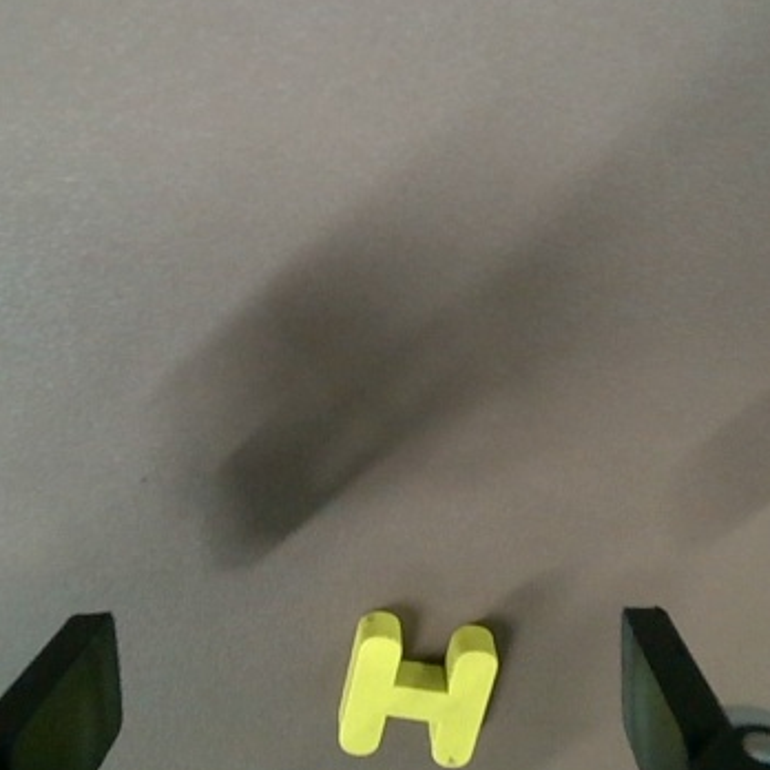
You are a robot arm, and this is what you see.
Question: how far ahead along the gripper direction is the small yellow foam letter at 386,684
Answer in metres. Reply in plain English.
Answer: The forward distance from the fingertips along the approach axis to the small yellow foam letter at 386,684 is 0.010 metres.

